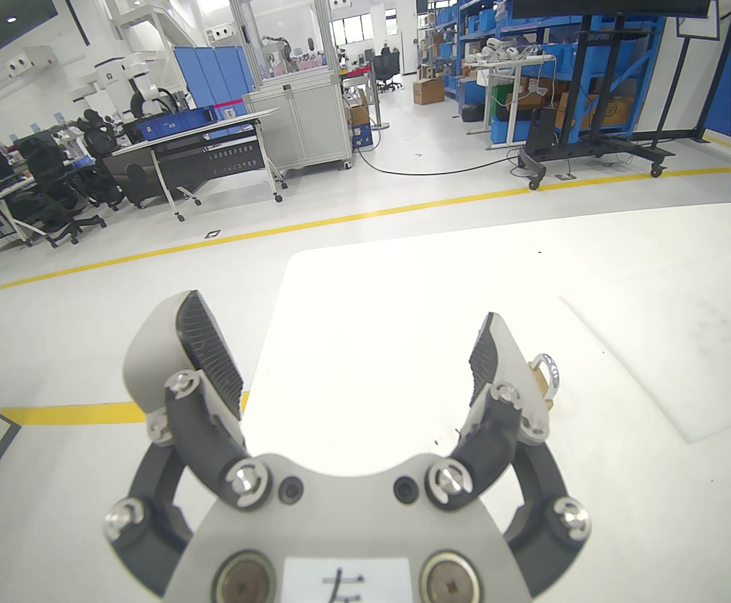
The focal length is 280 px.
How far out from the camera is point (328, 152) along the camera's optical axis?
305.0cm

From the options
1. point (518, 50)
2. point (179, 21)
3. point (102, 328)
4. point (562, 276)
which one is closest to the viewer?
point (562, 276)

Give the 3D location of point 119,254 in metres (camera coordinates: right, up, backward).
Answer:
(-2.293, 0.466, -2.541)

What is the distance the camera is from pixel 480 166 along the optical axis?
2.56 metres

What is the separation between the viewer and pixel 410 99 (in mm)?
5668

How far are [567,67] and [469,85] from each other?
200.2cm

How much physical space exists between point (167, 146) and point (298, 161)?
1.31m

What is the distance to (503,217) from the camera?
6.121ft

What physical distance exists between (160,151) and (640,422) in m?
3.58

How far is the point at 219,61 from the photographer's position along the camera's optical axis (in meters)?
5.37

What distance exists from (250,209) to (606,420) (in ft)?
9.65

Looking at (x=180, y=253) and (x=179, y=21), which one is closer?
(x=180, y=253)

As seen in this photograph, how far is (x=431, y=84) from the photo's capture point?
5.20 meters

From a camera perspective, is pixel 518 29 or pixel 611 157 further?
pixel 518 29

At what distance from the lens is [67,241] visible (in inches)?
124.08

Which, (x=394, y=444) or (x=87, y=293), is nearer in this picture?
(x=394, y=444)

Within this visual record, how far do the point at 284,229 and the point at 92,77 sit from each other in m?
3.45

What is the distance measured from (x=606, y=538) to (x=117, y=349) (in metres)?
2.12

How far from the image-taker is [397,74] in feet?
20.12

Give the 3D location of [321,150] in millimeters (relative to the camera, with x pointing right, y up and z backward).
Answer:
(-381, 1715, -3028)

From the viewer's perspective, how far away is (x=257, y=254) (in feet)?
6.70

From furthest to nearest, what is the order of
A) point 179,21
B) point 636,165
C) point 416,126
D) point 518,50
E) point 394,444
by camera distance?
point 179,21, point 416,126, point 518,50, point 636,165, point 394,444

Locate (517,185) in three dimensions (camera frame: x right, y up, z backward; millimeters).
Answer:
(1322, 957, -2166)
